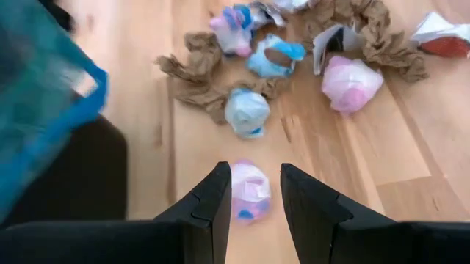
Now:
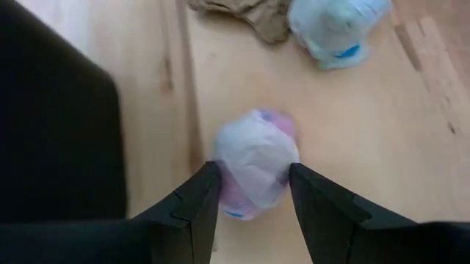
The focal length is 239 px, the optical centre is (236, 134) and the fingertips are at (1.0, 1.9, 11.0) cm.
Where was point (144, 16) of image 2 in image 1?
[148, 99]
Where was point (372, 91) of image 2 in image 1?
[267, 152]
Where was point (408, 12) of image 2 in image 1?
[287, 111]
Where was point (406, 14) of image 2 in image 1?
[286, 112]
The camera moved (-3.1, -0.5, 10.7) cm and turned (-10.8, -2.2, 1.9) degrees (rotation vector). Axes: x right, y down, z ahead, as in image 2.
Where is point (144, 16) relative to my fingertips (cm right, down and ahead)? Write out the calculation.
Match in image 1: (148, 99)
Lens distortion: small
Corrected for the turn = (148, 99) rotated by (10.8, 2.2, -1.9) degrees = (153, 55)
Disparity in y = 55 - 16 = 39 px
Pixels from centre = 55 - 134 = -79 px
Depth = (focal length * move down - pixels from centre * move ahead) / disparity = (239 * (-0.5) - (-79) * 10.7) / 39 = (-119.5 - (-845.3)) / 39 = 725.8 / 39 = 18.6 cm
Right of the camera ~ -7.3 cm
Down from the camera ~ -9.3 cm
Offset = (right, down, depth) - fingertips = (-7.3, -9.3, 18.6) - (1.0, 1.9, 11.0) = (-8.3, -11.2, 7.6) cm
Between the fingers? no
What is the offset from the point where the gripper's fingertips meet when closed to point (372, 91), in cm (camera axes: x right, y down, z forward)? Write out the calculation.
Match in image 1: (267, 152)
Lens distortion: small
Corrected for the turn = (267, 152) rotated by (10.8, 2.2, -1.9) degrees = (276, 106)
Disparity in x = 276 - 372 = -96 px
Pixels from centre = 276 - 236 = 40 px
Depth = (focal length * move right - pixels from centre * move ahead) / disparity = (239 * (-3.1) - 40 * 10.7) / (-96) = (-740.9 - 428) / (-96) = -1168.9 / (-96) = 12.2 cm
Right of the camera = (x - centre x) * depth / focal length = (372 - 236) * 12.2 / 239 = 6.9 cm
Down from the camera = (y - centre y) * depth / focal length = (91 - 134) * 12.2 / 239 = -2.2 cm
Offset = (right, down, depth) - fingertips = (6.9, -2.2, 12.2) - (1.0, 1.9, 11.0) = (5.9, -4.1, 1.2) cm
Between the fingers? no
